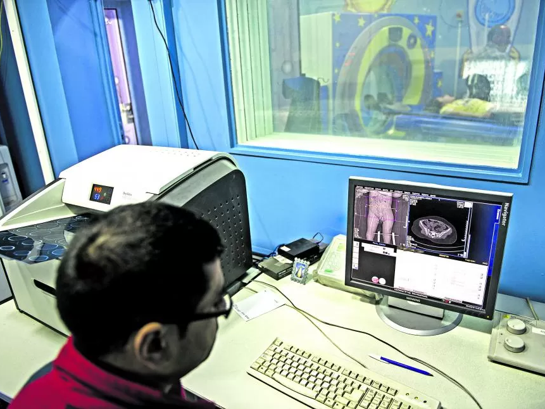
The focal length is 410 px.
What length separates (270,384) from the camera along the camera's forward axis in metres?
1.06

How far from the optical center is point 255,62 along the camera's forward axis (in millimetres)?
1773

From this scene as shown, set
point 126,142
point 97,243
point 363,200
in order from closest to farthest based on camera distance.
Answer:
point 97,243
point 363,200
point 126,142

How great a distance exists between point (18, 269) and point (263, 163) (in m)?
0.96

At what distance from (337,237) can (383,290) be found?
348 mm

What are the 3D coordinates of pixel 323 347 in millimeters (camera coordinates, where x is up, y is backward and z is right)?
(-413, -1195, 148)

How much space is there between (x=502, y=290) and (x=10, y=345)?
1.61 m

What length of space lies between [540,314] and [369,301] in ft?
1.68

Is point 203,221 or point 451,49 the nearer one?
point 203,221

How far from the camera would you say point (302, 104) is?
173 centimetres

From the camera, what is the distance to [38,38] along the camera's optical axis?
1.72 m

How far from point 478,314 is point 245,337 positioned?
67 centimetres

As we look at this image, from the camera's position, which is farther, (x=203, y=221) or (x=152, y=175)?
(x=152, y=175)

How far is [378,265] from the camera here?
1.27m

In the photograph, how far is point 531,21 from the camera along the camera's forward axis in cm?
122

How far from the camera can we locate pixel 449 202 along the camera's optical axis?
111cm

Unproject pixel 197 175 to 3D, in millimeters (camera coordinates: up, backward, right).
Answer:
(95, -1357, -245)

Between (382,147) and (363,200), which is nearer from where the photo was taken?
(363,200)

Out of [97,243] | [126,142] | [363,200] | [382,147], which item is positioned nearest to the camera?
[97,243]

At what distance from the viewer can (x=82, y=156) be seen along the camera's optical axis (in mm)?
1916

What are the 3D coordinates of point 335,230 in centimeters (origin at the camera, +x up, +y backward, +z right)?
(-10, -167, 26)

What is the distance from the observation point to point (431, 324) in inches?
49.8

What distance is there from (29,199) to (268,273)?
2.94 feet
